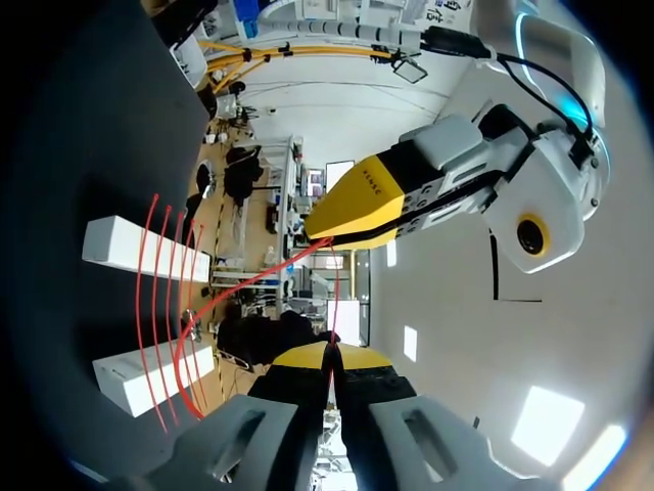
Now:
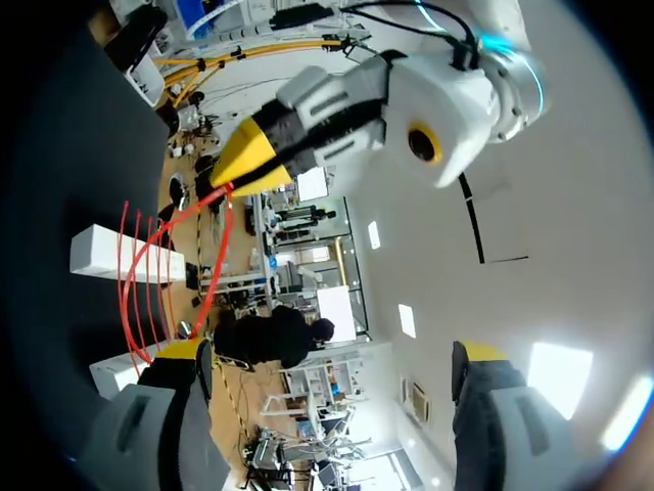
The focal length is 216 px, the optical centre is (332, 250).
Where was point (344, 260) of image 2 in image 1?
[357, 271]
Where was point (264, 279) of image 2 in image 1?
[277, 281]
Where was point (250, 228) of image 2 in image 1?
[270, 226]
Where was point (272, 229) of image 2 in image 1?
[294, 232]
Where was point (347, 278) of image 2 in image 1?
[357, 290]
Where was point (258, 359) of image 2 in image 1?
[259, 361]
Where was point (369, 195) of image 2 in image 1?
hidden
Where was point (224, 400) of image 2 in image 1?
[216, 392]
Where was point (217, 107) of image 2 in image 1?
[256, 100]
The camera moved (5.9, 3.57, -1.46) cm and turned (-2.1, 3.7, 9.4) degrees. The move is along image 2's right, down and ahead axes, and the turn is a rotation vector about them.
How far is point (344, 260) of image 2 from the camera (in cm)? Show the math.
Match in image 1: (357, 271)
Lens distortion: small
Corrected for the turn = (357, 271) rotated by (2.1, -3.7, -9.4) degrees = (345, 260)
Shift in x = 345 - 344 = 1 px, too small to triangulate
Estimated depth ~ 592.4 cm
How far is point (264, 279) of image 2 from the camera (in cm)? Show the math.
Match in image 1: (277, 281)
Lens distortion: small
Corrected for the turn = (277, 281) rotated by (2.1, -3.7, -9.4) degrees = (268, 283)
Shift in x = 268 - 264 = 4 px, too small to triangulate
Estimated depth ~ 193.5 cm
